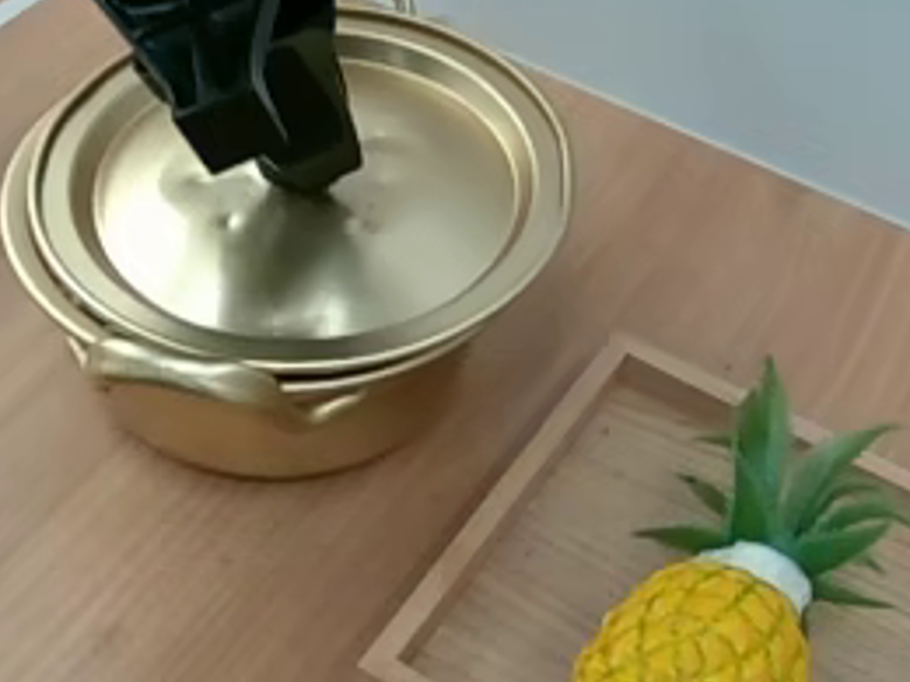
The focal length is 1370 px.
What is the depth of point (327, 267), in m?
0.405
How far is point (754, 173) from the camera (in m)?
0.574
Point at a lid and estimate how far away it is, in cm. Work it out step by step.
Position in the image: (376, 271)
Edge pixels: (52, 268), (563, 131)
Span in pixels = √((563 - 52)² + (268 - 131)²) = 529 px
Actual span ≈ 16.8 cm
Depth = focal length · actual span / span in pixels = 1370 · 16.8 / 529 = 43.5 cm
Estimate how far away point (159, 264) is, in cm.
40.2
